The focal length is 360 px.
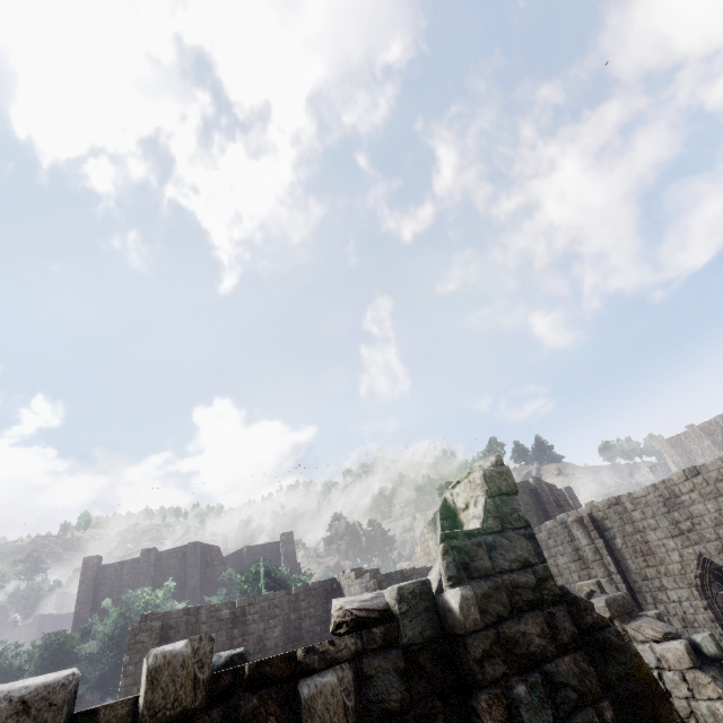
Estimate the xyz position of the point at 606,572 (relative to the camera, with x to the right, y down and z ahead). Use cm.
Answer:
(1098, 946, 1623)

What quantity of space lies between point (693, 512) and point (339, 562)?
76.6 m

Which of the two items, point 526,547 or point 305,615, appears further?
point 305,615

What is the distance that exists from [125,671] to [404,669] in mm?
19655

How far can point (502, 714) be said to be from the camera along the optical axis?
2830mm

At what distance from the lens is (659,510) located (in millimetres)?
14984

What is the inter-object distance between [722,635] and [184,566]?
4071cm

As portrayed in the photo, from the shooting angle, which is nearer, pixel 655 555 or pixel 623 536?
pixel 655 555

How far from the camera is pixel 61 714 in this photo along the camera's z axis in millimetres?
2160

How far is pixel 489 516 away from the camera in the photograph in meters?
3.92

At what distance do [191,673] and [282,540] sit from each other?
47.2 m

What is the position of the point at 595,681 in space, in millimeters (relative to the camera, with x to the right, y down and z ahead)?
(2120, 2897, 3270)

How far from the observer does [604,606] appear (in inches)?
296

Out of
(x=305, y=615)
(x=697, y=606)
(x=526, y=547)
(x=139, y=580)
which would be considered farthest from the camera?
(x=139, y=580)

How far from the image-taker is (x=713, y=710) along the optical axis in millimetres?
5969

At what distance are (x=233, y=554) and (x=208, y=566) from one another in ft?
32.1

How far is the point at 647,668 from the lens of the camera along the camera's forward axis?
12.5ft

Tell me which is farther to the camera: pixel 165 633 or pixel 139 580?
pixel 139 580

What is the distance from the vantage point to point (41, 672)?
2341cm

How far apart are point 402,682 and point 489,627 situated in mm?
877

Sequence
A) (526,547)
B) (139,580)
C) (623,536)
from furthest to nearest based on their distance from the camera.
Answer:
(139,580), (623,536), (526,547)

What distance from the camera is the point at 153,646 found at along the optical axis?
16359mm

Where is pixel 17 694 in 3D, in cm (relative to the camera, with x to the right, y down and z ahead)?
(-203, 196, 213)
